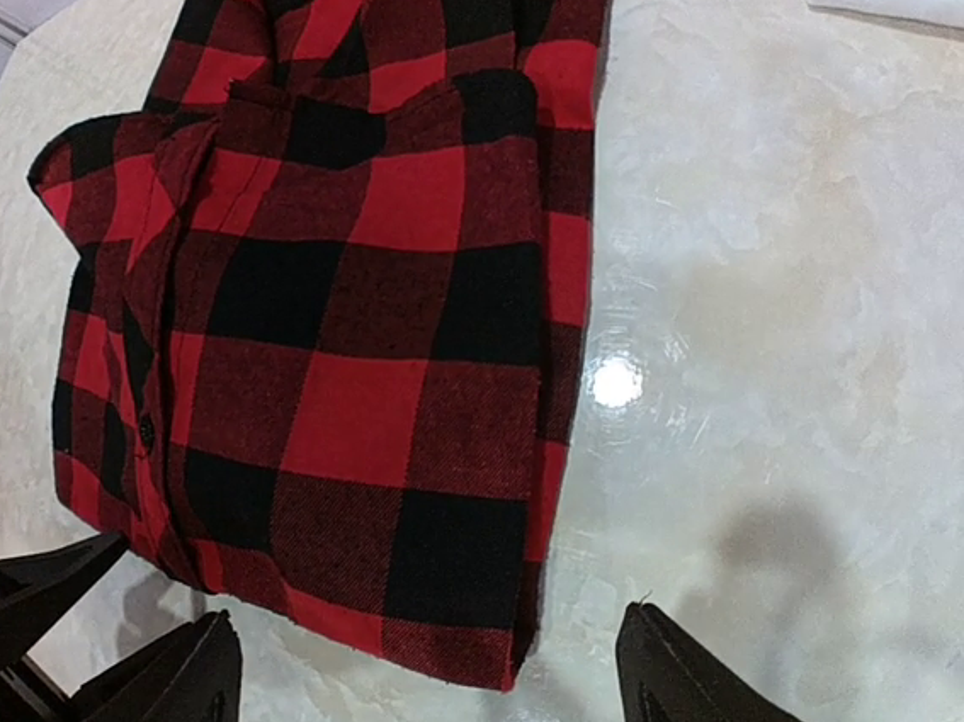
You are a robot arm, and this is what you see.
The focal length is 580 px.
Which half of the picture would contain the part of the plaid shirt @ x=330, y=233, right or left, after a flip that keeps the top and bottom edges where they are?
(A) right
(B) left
A
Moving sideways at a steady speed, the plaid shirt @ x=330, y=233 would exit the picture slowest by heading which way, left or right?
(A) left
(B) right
B
